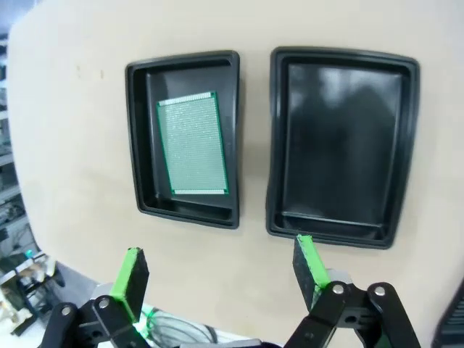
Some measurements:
How far does the BCB lie from the point of view of this shot? In centimeters, please.
Answer: 30.6 centimeters.
Let me know the length of the BCB. In centimeters, please.
Answer: 12.1 centimeters.
